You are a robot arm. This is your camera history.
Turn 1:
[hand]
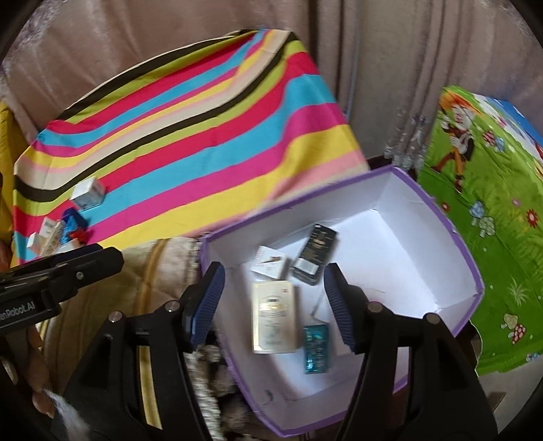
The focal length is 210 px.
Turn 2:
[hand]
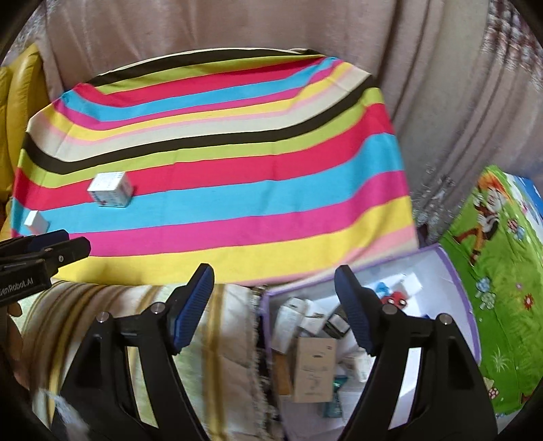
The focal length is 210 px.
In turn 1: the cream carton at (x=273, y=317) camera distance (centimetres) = 22.4
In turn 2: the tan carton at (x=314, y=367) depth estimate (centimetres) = 20.4
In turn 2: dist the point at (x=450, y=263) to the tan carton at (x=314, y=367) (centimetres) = 25.8
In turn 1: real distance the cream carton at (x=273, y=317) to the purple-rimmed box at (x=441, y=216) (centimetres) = 25.6
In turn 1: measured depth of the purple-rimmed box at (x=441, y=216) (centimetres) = 21.8
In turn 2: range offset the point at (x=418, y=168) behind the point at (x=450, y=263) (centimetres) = 56.0
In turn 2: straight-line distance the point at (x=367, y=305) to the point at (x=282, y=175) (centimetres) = 27.0
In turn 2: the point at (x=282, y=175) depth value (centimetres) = 32.7
